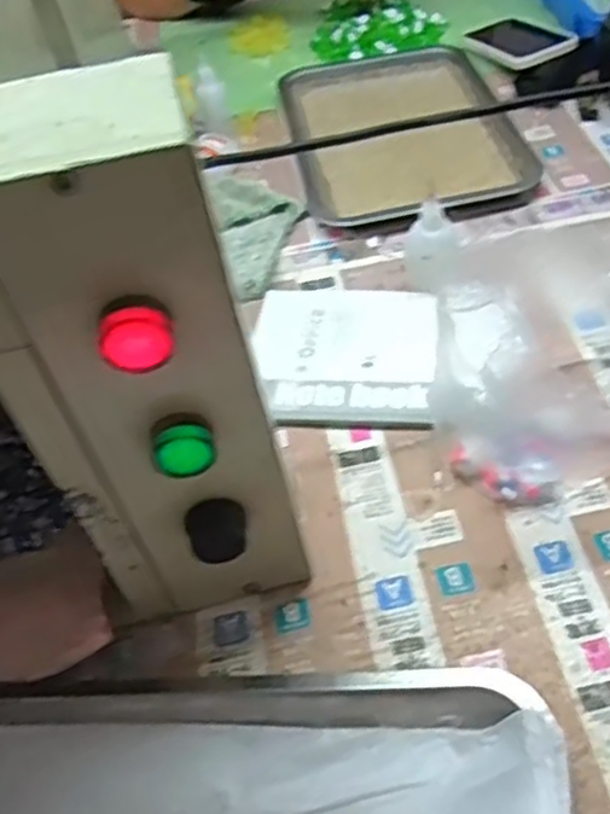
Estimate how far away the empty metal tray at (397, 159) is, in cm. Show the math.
Edges: (305, 197), (536, 155)
Physical size: about 23.0 cm
Apparent size = sqrt((536 - 305)^2 + (197 - 155)^2) = 235 px
Focal length: about 810 px
Distance from the camera = focal length * physical size / apparent size = 810 * 23.0 / 235 = 79.3 cm
